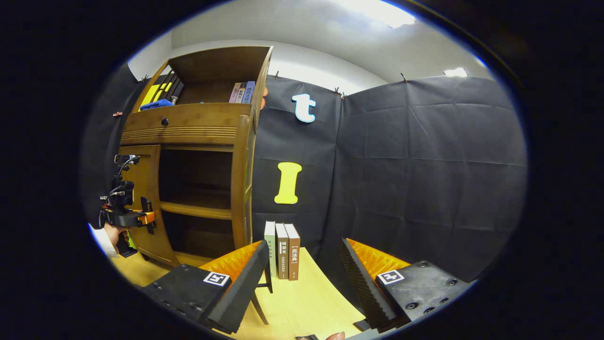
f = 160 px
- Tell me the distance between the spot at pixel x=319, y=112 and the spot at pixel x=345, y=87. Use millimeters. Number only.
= 618
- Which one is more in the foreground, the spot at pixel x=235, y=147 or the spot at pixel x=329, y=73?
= spot at pixel x=235, y=147
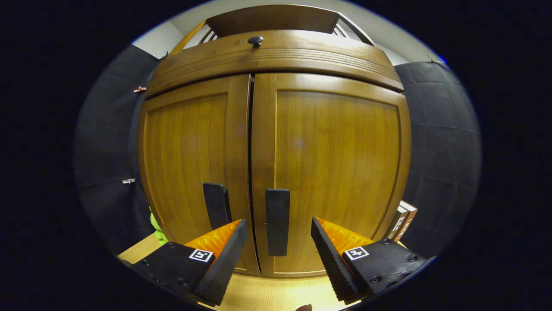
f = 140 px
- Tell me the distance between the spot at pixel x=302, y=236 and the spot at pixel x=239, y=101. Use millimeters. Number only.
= 268
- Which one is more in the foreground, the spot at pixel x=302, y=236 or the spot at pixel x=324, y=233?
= spot at pixel x=324, y=233
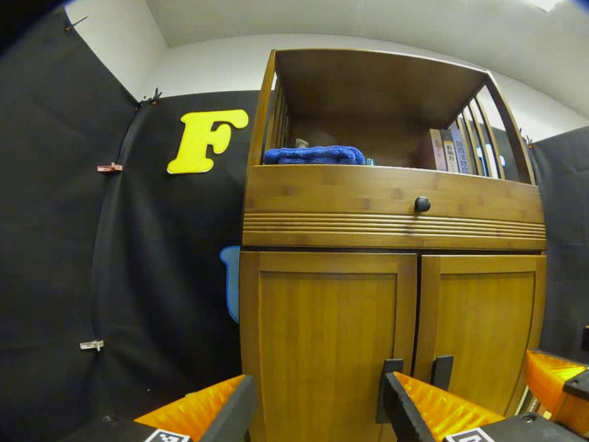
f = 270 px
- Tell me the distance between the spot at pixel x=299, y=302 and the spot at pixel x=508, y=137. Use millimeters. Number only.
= 612
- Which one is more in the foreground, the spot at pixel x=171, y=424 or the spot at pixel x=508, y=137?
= spot at pixel x=171, y=424
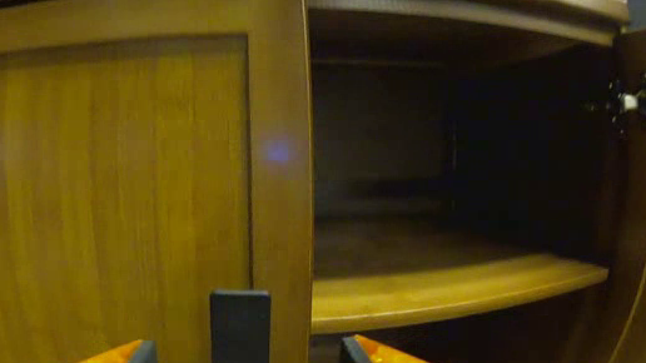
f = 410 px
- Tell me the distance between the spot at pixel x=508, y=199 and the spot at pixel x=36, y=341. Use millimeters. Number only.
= 491
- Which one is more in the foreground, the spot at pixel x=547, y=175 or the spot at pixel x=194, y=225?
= spot at pixel x=194, y=225
